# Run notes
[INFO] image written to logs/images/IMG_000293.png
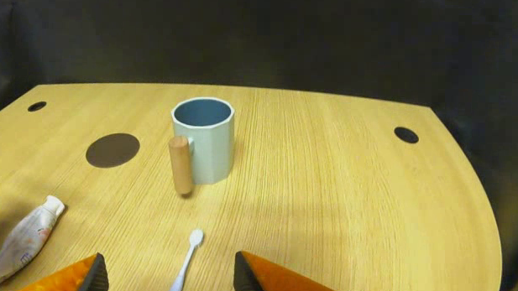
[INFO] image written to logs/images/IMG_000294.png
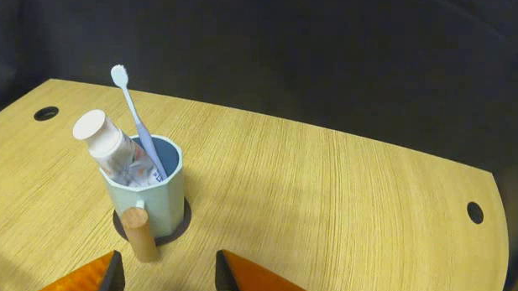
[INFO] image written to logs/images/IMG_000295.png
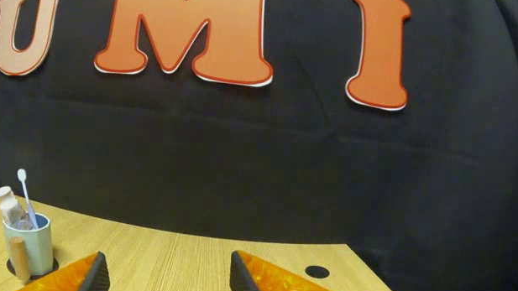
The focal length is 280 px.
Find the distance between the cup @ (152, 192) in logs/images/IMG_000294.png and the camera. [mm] 204 mm
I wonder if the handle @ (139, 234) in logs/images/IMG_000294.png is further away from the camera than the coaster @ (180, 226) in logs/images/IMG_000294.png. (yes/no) no
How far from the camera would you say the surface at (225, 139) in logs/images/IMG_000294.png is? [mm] 446 mm
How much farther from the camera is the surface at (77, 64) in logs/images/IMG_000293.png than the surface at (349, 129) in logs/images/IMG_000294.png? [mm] 70 mm
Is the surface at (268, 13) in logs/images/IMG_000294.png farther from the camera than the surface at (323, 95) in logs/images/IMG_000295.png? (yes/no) no
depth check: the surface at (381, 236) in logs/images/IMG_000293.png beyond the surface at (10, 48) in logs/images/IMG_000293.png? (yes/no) no
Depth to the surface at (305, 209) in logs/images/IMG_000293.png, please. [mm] 320 mm
